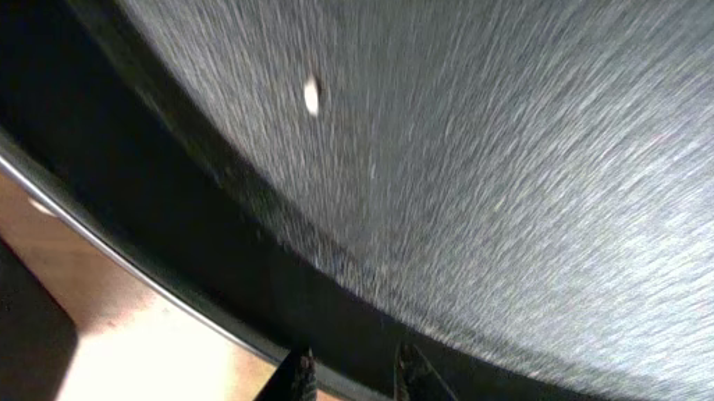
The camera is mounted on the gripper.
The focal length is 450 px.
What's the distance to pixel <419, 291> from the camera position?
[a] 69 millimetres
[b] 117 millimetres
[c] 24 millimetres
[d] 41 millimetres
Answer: [b] 117 millimetres
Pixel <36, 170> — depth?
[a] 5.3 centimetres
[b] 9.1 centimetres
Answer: [b] 9.1 centimetres
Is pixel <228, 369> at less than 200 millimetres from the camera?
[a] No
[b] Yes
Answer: [b] Yes
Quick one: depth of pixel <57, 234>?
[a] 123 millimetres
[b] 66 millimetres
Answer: [a] 123 millimetres
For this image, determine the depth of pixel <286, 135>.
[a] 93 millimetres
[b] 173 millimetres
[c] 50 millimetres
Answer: [a] 93 millimetres
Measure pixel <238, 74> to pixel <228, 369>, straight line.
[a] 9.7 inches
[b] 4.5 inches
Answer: [b] 4.5 inches
